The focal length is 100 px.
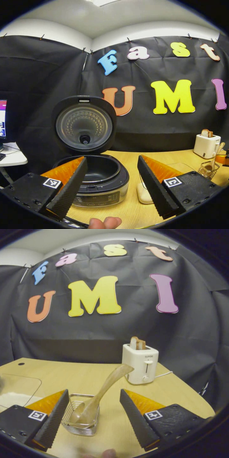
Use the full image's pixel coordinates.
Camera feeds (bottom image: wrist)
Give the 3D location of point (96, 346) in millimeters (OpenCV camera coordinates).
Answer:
(-110, 20, 637)

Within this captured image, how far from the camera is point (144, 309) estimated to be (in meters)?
0.56

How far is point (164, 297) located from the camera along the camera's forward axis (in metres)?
0.52

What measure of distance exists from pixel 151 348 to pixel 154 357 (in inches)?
3.18

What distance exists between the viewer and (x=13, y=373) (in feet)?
1.20

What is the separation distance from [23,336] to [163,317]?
114.2cm

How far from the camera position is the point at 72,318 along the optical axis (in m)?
0.64

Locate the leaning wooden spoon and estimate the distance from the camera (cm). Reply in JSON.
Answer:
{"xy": [102, 394], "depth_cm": 17.1}

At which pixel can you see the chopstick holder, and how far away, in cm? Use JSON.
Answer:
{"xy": [81, 423], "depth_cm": 12.3}

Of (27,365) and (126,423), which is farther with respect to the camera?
(27,365)

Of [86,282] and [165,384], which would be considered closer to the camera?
[165,384]

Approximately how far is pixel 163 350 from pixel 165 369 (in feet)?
0.45

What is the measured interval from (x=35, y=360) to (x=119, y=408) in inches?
30.31

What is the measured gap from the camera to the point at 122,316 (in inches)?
23.08

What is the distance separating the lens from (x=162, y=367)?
58.9cm

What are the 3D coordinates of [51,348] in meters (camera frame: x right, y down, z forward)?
(-0.464, 0.036, 0.681)

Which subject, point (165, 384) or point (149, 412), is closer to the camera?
point (149, 412)

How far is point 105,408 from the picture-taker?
9.90 inches

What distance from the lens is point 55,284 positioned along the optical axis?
654 millimetres
